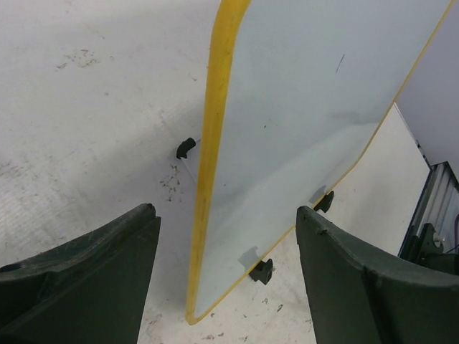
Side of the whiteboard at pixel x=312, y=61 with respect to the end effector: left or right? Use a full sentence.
Relative to the gripper, the whiteboard at pixel x=312, y=61 is on the right.
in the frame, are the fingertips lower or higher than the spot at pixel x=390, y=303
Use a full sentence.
The fingertips are higher in the frame.
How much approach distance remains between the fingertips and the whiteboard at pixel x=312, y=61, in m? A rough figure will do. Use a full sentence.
The remaining forward travel before the fingers are even with the whiteboard at pixel x=312, y=61 is 0.05 m.
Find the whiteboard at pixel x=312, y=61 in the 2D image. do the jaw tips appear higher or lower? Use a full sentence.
The jaw tips are lower in the 2D image.
